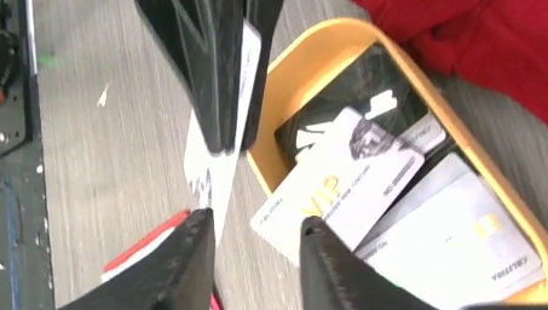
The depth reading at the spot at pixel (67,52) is 51.0 cm.
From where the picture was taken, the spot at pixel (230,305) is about 35.2 cm away.
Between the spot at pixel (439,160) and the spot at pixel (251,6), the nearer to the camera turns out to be the spot at pixel (251,6).
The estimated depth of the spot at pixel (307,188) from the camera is 28.3 cm.
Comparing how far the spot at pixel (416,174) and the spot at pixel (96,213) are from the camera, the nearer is the spot at pixel (416,174).
